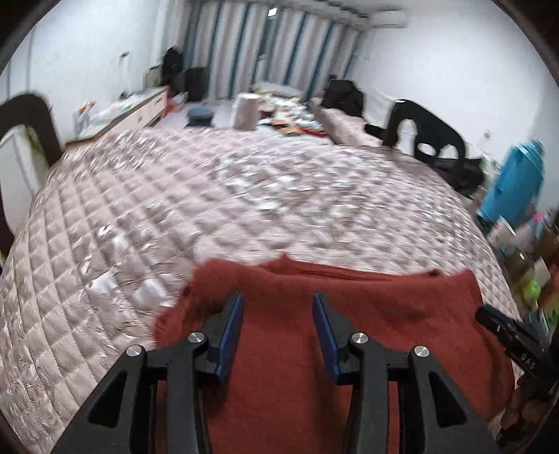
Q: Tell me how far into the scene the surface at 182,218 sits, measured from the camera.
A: It's roughly 19.6 cm from the lens.
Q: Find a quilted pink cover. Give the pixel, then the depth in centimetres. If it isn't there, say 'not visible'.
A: 210,196, 22.4 cm
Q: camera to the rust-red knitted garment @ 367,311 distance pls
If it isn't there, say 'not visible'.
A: Somewhere near 13.8 cm.
